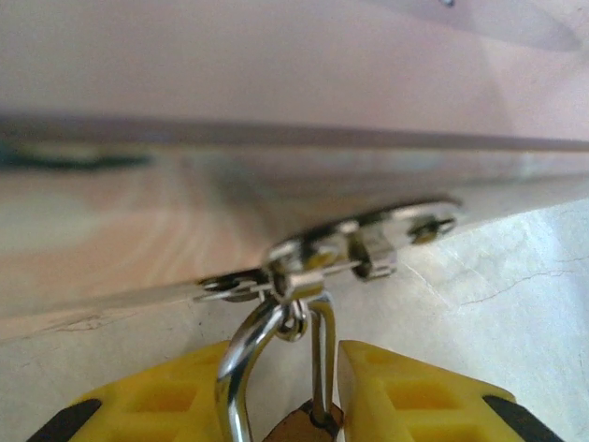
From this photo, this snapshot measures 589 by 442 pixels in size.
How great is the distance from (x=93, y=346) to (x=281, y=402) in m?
0.05

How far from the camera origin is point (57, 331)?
8.0 cm

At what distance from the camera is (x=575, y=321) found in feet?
0.66

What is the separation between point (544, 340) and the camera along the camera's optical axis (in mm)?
178

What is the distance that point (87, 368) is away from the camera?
3.16 inches

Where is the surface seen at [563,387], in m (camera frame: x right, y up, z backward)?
(0.127, -0.078, -0.174)

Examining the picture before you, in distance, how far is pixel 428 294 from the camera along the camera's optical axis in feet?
0.48

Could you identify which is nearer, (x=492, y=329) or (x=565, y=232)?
(x=492, y=329)

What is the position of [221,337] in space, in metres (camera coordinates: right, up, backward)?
(-0.020, -0.031, -0.098)

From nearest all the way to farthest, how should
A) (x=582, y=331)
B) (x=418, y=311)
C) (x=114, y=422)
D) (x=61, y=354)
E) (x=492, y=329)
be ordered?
(x=114, y=422) < (x=61, y=354) < (x=418, y=311) < (x=492, y=329) < (x=582, y=331)

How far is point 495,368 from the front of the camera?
0.501 ft

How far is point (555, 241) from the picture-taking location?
21.8 cm

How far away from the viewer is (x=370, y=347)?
85mm

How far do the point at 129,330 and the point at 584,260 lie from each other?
0.861ft

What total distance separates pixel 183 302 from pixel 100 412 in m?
0.04

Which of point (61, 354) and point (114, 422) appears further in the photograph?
point (61, 354)

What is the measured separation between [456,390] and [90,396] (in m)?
0.07

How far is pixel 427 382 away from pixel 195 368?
46 millimetres

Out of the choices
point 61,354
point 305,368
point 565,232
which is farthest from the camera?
point 565,232

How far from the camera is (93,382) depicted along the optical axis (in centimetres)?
8.0

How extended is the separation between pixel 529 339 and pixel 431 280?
6.7cm

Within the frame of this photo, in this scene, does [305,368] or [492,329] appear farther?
[492,329]

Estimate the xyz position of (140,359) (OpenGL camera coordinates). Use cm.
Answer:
(-3.7, -3.3, -8.6)
